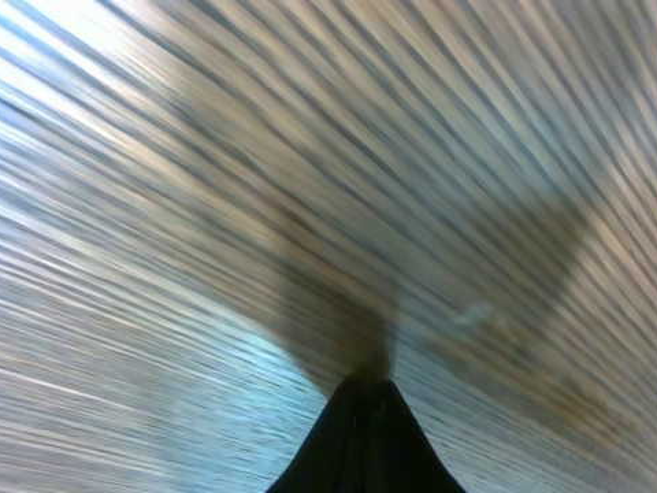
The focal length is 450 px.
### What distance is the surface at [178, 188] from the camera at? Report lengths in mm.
64 mm

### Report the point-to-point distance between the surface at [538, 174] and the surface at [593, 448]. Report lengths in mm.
105 mm

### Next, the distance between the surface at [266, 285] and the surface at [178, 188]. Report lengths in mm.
21 mm

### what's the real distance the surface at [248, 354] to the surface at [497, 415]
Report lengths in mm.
67 mm

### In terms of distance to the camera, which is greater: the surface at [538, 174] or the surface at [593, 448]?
the surface at [593, 448]

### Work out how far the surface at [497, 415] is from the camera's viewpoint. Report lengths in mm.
109 mm

